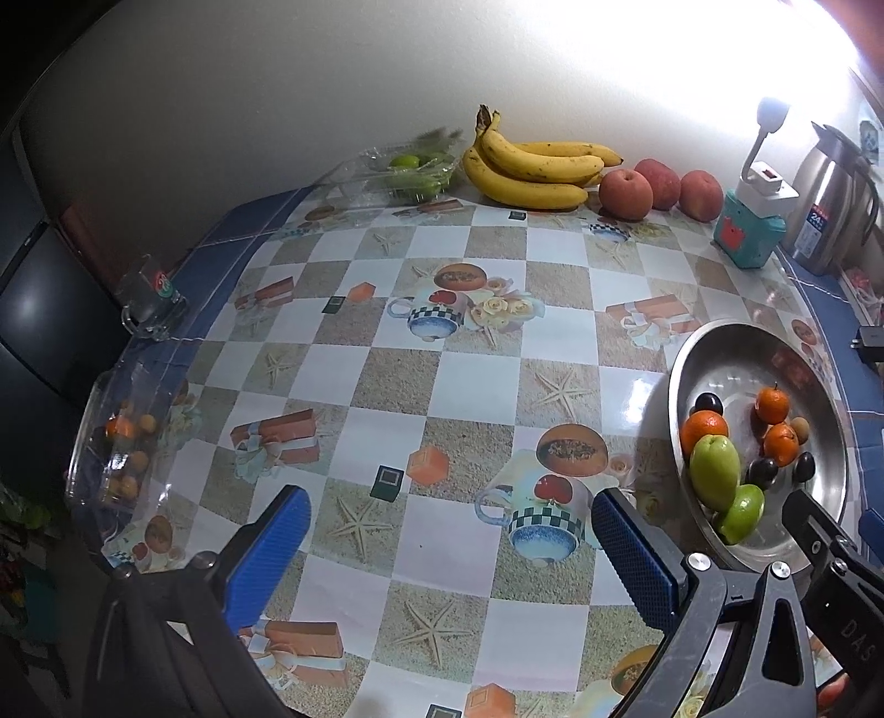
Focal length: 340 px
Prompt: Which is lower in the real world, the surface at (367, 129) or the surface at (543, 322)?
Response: It's the surface at (543, 322).

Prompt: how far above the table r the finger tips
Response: The drop is 105 millimetres.

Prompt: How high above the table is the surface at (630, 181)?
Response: Its height is 55 millimetres.

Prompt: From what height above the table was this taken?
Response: It's 234 millimetres up.

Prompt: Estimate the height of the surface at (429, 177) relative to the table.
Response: It's 39 millimetres up.

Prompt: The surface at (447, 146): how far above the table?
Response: It's 47 millimetres up.

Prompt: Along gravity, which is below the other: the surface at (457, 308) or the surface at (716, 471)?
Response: It's the surface at (457, 308).

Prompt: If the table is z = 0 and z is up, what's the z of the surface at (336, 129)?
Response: It's 100 millimetres up.

